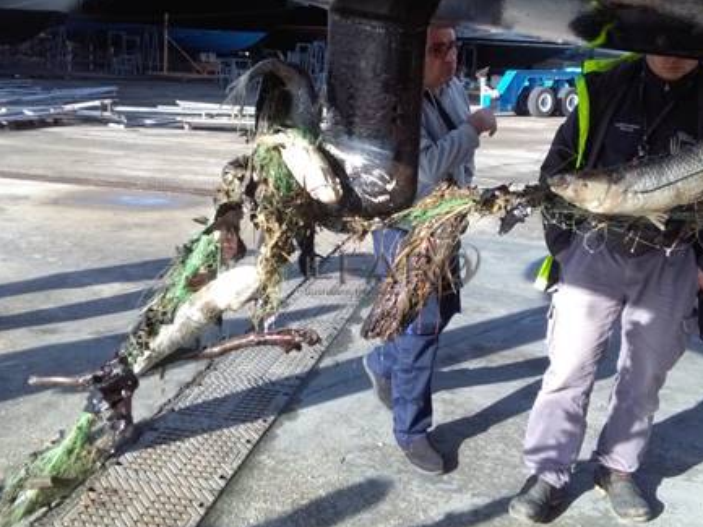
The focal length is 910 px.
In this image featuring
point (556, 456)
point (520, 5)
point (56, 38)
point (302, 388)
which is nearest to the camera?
point (520, 5)

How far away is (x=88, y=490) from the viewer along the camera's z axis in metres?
3.44

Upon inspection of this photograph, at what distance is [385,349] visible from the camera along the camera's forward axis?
390 cm

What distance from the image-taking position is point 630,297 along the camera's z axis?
304 cm

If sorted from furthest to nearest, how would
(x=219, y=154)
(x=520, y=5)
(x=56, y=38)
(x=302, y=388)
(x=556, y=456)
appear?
(x=56, y=38), (x=219, y=154), (x=302, y=388), (x=556, y=456), (x=520, y=5)

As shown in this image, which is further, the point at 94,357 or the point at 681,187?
the point at 94,357

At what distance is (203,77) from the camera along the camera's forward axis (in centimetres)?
2789

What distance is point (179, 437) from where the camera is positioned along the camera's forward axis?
12.8 ft

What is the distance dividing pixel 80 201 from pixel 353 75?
7.18 metres

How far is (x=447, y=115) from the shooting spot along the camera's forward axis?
3371 mm

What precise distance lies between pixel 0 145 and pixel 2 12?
8.21 metres

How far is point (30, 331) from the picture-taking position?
497cm

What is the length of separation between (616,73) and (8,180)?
307 inches

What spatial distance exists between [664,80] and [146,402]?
8.73 feet

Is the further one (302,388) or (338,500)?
(302,388)

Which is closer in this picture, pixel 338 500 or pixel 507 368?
pixel 338 500

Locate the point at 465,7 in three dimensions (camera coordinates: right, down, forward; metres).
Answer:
(0.19, -0.43, 1.53)

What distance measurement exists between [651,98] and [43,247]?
497 centimetres

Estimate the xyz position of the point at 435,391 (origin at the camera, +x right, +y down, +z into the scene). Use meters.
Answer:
(0.41, 0.62, 4.38)

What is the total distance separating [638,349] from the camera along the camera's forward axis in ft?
10.3

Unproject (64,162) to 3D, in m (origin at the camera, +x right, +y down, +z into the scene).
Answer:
(-3.38, -1.19, 10.96)

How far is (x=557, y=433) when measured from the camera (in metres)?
3.23

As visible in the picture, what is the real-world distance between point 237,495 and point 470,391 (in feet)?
4.66
